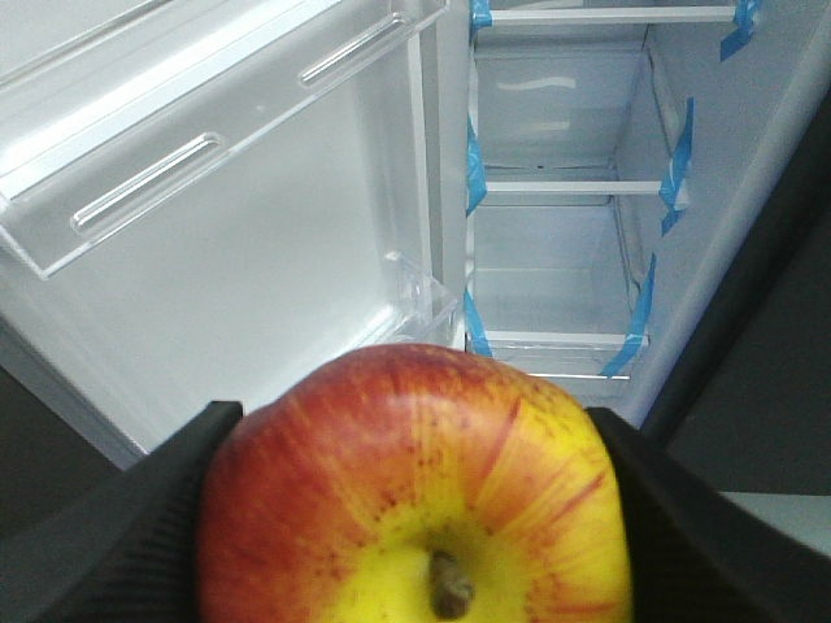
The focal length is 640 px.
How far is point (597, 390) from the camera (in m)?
1.10
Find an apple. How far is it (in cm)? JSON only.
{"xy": [420, 483], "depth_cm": 8.8}
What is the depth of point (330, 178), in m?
0.47
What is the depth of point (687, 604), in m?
0.06
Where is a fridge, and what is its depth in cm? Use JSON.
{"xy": [255, 188], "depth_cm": 42.1}
